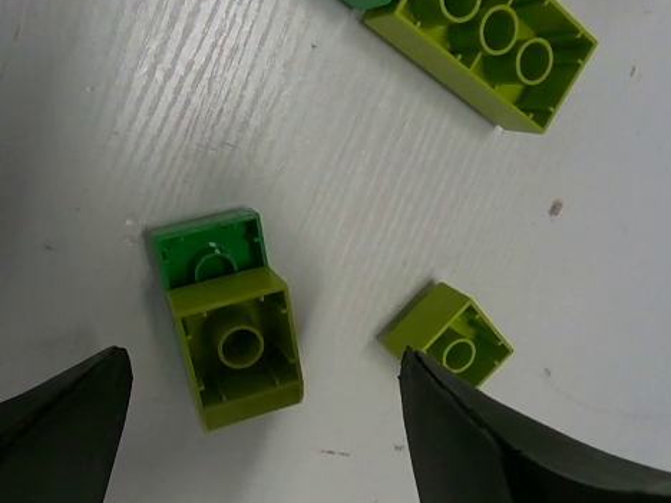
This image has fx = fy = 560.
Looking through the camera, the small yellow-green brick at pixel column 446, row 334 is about 19.9cm away.
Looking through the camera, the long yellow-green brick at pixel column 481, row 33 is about 16.6cm away.
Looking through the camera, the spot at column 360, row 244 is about 19.6cm away.
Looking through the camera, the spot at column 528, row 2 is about 17.4cm away.
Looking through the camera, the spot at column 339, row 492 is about 22.3cm away.
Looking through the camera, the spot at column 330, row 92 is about 17.7cm away.
